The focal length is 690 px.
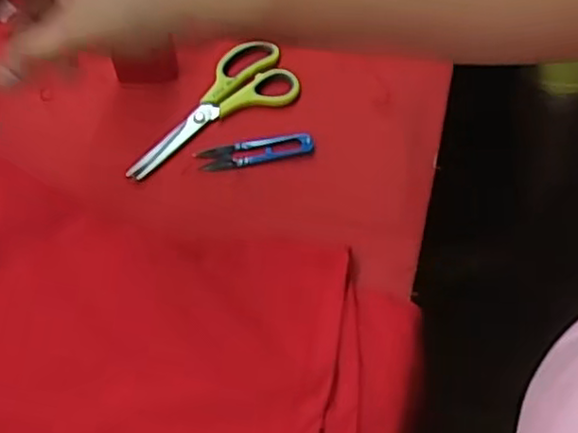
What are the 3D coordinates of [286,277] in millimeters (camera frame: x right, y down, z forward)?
(-2, 49, 553)

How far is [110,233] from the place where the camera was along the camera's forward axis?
0.559 metres

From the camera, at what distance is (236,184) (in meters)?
0.600

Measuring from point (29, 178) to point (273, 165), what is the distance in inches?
8.03

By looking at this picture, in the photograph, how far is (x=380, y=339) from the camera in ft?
1.735

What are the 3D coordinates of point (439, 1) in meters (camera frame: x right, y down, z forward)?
(0.079, -0.113, 0.361)

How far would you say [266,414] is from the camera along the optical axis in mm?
481

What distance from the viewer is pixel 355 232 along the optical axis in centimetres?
58.2

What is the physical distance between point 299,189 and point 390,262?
0.329 feet

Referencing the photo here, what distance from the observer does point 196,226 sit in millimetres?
575

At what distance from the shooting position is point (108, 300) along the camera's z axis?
0.510 metres

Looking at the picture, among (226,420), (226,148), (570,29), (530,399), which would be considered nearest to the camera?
(570,29)

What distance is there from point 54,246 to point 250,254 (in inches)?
6.01

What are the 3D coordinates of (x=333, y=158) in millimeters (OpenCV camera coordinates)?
(40, -52, 618)

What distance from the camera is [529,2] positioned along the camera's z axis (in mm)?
351

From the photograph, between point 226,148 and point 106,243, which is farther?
point 226,148

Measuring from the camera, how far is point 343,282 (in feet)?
1.824

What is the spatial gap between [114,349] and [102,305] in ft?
0.125

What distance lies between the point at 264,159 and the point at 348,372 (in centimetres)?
20.5

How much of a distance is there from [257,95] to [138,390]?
0.293 m

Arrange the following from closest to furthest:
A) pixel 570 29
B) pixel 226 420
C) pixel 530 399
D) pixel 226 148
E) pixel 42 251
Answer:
1. pixel 570 29
2. pixel 530 399
3. pixel 226 420
4. pixel 42 251
5. pixel 226 148

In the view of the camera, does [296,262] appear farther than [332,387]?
Yes

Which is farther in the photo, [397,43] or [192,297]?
[192,297]
